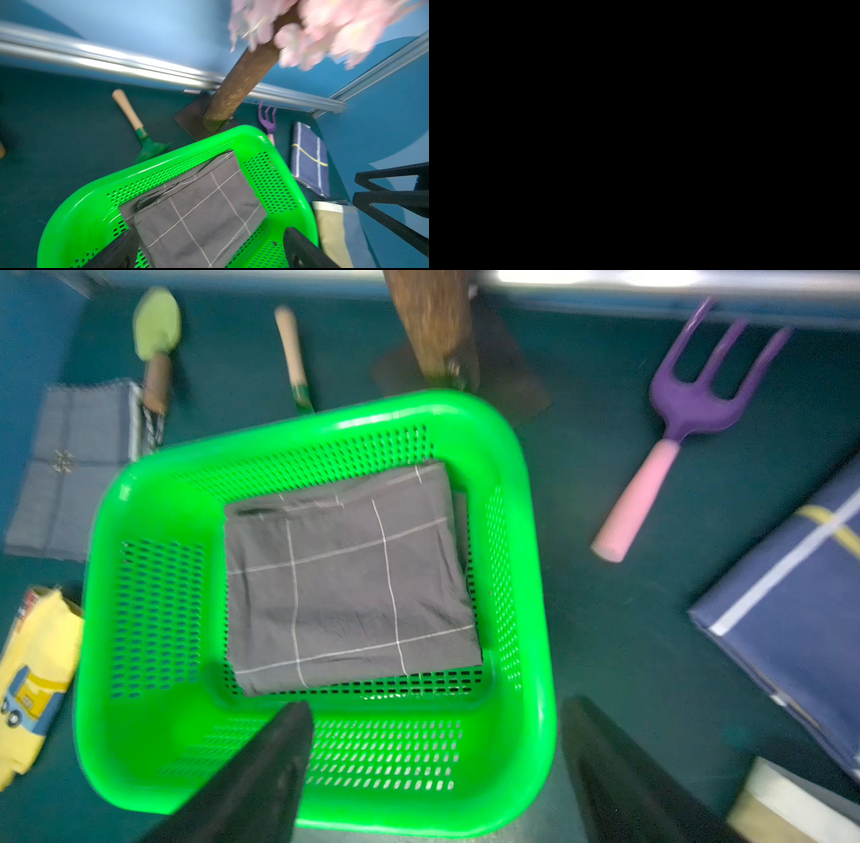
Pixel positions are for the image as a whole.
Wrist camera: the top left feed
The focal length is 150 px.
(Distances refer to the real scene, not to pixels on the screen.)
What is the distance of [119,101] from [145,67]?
81 millimetres

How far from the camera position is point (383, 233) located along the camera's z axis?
46.1 cm

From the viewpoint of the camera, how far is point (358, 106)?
543 mm

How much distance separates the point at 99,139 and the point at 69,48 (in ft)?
0.473

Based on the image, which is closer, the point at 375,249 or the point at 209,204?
the point at 209,204

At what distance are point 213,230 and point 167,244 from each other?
0.079 m

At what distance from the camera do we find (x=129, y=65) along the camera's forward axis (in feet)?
0.916

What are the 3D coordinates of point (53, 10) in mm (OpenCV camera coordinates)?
(-241, -181, 228)

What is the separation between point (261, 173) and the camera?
1.132 ft

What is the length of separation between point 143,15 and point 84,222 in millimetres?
298

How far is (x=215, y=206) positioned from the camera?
0.286 meters

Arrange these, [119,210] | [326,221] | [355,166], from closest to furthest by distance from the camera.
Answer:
[119,210], [326,221], [355,166]

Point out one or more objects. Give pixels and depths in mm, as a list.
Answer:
- pillowcase (197,216): 266 mm

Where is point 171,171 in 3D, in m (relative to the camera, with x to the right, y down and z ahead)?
(-0.066, 0.052, 0.244)

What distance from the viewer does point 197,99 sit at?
388 millimetres

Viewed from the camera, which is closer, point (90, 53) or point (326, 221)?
point (90, 53)

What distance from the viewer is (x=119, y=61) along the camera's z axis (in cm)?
27.1

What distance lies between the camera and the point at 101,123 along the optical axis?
0.280 meters
